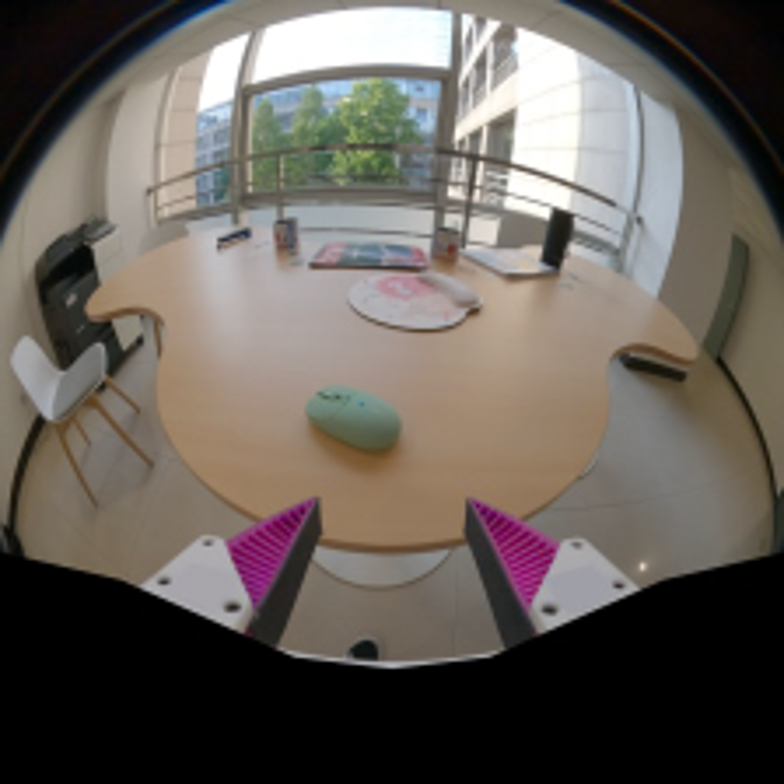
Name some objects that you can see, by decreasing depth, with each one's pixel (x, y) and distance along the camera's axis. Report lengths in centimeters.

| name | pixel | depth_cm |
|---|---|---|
| white chair | [173, 229] | 124.6 |
| white notebook | [502, 260] | 77.8 |
| black rectangular speaker | [561, 225] | 76.8 |
| pen holder cup | [285, 232] | 72.8 |
| colorful rectangular book | [337, 253] | 72.3 |
| pen holder cup | [446, 243] | 69.7 |
| white computer mouse | [453, 288] | 56.1 |
| round pink mouse pad | [390, 299] | 53.7 |
| green computer mouse | [358, 418] | 29.2 |

